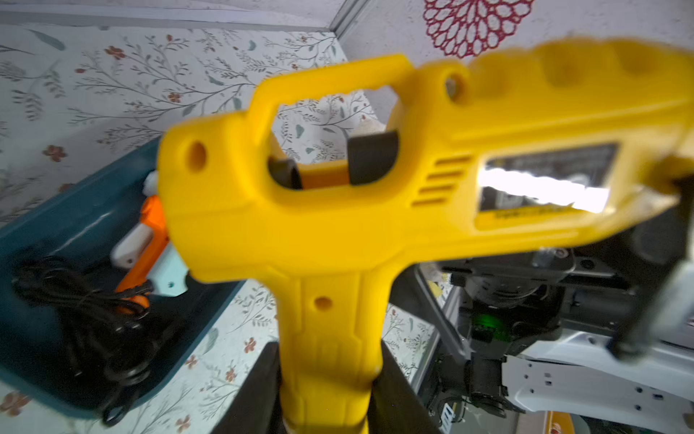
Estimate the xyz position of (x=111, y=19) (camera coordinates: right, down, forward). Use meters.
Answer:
(-0.274, -0.232, 0.305)

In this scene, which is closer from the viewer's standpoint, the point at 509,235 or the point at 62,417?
the point at 509,235

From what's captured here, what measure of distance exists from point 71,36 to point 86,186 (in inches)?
7.58

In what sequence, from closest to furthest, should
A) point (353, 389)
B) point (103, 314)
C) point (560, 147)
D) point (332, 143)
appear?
point (560, 147) → point (353, 389) → point (103, 314) → point (332, 143)

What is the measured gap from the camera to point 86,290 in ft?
0.677

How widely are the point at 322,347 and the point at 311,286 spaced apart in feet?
0.066

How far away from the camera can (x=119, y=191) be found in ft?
0.841

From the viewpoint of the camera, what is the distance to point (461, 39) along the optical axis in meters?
0.528

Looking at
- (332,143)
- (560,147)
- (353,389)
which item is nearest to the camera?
(560,147)

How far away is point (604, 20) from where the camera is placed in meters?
0.409

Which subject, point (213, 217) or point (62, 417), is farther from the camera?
point (62, 417)

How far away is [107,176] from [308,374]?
269 mm

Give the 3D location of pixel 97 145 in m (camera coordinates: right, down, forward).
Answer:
(-0.255, -0.072, 0.266)

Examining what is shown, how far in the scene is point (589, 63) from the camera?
4.2 cm

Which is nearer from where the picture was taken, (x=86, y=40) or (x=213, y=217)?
(x=213, y=217)

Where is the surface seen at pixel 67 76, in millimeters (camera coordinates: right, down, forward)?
(-287, -143, 265)

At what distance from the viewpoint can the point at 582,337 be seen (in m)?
0.201

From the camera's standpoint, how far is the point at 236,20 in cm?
42.2

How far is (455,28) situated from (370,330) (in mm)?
670

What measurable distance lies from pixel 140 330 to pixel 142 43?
1.098 ft

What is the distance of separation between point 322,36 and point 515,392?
0.680 meters

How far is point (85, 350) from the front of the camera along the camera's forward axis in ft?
0.665

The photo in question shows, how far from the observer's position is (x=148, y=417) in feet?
0.780
